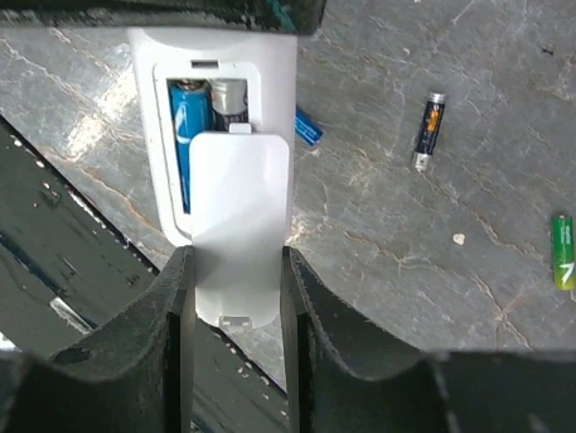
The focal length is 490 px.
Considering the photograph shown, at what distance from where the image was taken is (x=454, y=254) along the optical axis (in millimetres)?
301

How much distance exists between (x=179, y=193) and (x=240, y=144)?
0.094 ft

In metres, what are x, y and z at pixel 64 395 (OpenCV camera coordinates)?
(-0.019, 0.016, 0.042)

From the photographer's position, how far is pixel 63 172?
0.297 m

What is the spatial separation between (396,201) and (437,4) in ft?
0.357

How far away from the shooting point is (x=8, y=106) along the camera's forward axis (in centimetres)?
28.7

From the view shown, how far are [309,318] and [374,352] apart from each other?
1.9 cm

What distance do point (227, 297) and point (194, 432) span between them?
0.238 meters

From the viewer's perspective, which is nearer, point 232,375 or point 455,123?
point 455,123

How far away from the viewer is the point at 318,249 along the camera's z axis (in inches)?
11.99

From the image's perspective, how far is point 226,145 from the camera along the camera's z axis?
0.132 metres

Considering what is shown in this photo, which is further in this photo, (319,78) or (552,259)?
(552,259)

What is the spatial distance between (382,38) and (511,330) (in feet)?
0.628

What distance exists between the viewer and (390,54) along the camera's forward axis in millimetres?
270

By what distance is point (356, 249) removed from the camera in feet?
0.995

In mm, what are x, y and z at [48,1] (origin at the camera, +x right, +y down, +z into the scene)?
(-50, -45, 97)

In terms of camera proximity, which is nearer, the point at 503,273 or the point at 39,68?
the point at 39,68

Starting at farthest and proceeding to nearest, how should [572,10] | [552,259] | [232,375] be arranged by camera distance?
[232,375] > [552,259] > [572,10]

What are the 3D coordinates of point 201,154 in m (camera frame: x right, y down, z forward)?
(-0.024, -0.017, 0.132)

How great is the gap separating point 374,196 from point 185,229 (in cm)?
16.2

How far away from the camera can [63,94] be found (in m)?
0.283

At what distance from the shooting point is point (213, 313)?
0.152 metres

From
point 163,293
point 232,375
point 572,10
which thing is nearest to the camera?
point 163,293
